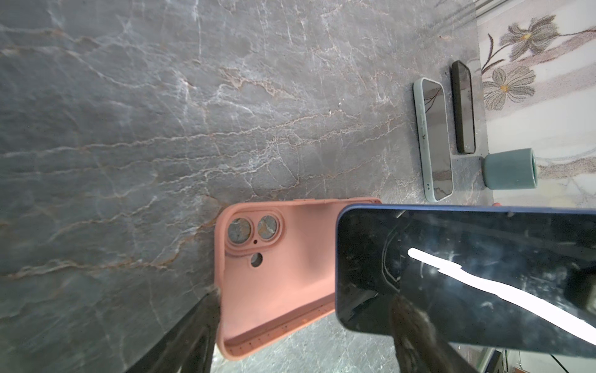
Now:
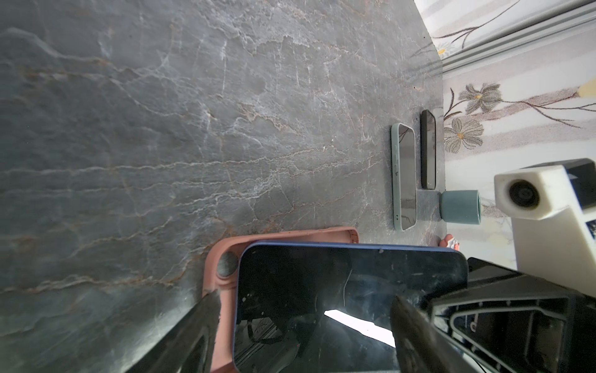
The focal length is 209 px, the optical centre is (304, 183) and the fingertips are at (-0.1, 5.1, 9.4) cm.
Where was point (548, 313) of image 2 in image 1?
out of view
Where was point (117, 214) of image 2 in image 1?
[95, 196]
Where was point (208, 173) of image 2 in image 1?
[193, 148]
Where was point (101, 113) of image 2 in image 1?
[61, 89]
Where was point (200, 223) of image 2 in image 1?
[190, 201]
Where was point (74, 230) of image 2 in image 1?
[49, 213]
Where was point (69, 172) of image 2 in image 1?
[35, 154]
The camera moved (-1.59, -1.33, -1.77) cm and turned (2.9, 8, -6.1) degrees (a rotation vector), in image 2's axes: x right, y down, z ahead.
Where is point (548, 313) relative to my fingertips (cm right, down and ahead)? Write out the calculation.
Same point in image 1: out of view, so can't triangulate
Estimated depth ≈ 12.0 cm
Right of the camera ≈ 14.1 cm
Down from the camera ≈ 7.0 cm
Offset = (right, down, depth) - fingertips = (14.1, 7.0, 12.0) - (-0.1, 5.1, 9.4) = (14.2, 1.9, 2.6) cm
If I closed now, would that point be between the fingertips? no
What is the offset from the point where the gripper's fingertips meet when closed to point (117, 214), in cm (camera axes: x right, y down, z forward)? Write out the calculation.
Same point in image 1: (95, 196)
Lens distortion: small
With the camera's turn undone = (95, 196) rotated by (-2.9, -8, 6.1) degrees = (25, 182)
Parallax in x = 25 - 117 = -92 px
Pixels from centre = 25 - 304 = -279 px
Depth = (focal length · move right - pixels from centre · move ahead) / parallax = (209 · (-1.59) - (-279) · (-1.77)) / (-92) = (-332.31 - 493.83) / (-92) = -826.14 / (-92) = 9.0 cm
Right of the camera = (x - centre x) · depth / focal length = (117 - 304) · 9.0 / 209 = -8.1 cm
Down from the camera = (y - centre y) · depth / focal length = (214 - 183) · 9.0 / 209 = 1.3 cm
Offset = (right, down, depth) - fingertips = (-8.1, 1.3, 9.0) - (-0.1, 5.1, 9.4) = (-8.0, -3.8, -0.4) cm
If I closed now, would that point be between the fingertips? no
